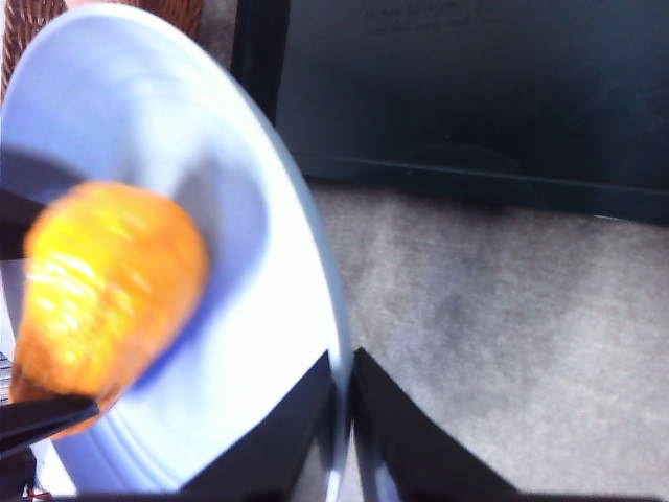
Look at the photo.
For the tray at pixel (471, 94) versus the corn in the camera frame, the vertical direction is up.
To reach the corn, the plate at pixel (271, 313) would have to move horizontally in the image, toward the left.
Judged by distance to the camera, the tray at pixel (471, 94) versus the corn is farther.
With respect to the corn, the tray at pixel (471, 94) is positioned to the right in the frame.
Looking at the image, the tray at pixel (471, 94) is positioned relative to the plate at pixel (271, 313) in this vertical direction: up.
